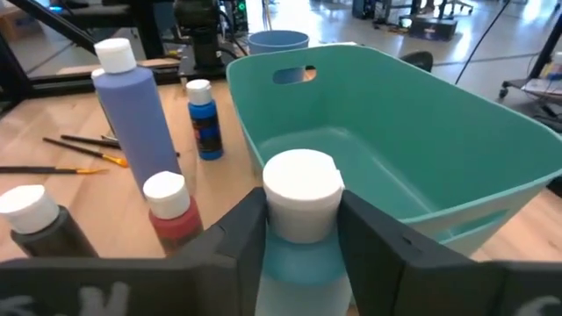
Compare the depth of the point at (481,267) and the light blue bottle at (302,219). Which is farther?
light blue bottle at (302,219)

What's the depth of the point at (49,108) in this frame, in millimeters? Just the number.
513

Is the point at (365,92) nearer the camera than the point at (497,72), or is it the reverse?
point at (365,92)

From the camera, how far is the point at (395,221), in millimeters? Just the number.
78

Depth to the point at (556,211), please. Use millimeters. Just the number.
282

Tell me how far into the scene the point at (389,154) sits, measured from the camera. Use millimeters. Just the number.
341

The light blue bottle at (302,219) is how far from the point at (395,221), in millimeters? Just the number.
27

